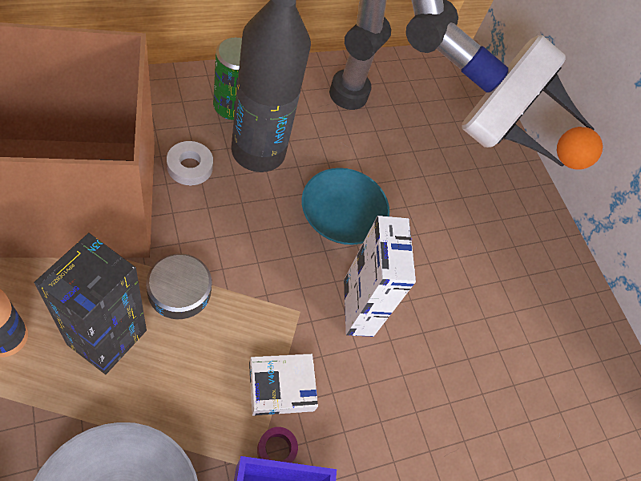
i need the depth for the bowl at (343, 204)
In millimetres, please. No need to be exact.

942

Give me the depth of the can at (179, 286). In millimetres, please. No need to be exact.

792

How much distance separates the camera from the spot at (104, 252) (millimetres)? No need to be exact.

629

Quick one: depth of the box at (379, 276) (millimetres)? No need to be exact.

696

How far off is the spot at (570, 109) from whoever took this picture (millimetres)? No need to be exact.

850

